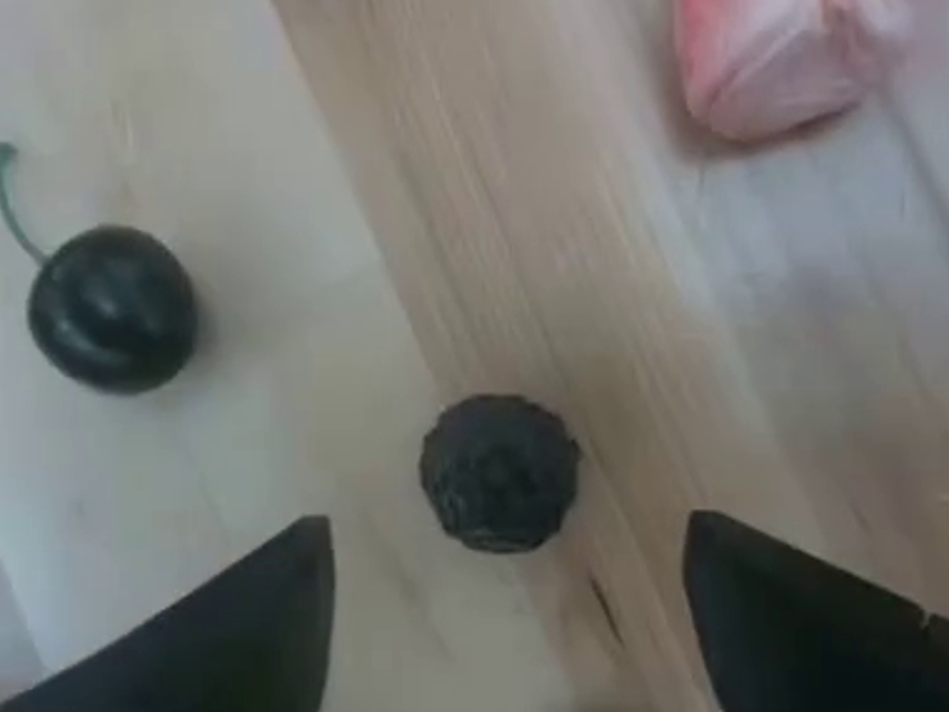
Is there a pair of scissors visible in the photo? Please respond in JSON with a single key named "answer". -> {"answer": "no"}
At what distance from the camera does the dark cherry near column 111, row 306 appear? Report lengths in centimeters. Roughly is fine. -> About 12 centimeters
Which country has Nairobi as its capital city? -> Kenya
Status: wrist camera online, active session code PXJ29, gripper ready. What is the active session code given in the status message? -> PXJ29
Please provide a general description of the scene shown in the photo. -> The photo shows a light wooden surface viewed from above, with a dark, round, cherry-like item with a green stem on the left and a dark, bumpy, berry-like item near the centre. A pinkish-red and white object is partly visible at the upper right. Two dark gripper fingers extend into view from the bottom corners.
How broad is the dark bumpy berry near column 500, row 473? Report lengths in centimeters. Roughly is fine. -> About 2 centimeters
